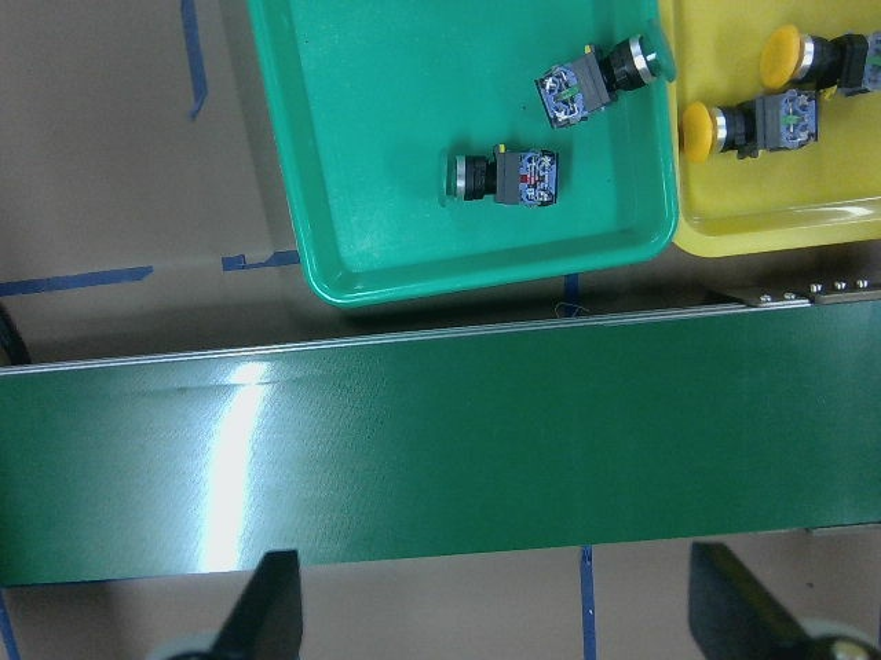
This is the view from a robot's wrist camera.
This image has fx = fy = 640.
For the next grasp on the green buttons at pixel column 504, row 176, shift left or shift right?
Right.
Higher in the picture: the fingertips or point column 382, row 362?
Point column 382, row 362.
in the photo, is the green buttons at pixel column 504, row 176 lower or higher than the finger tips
Higher.
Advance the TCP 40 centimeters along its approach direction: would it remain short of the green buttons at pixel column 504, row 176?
Nope.
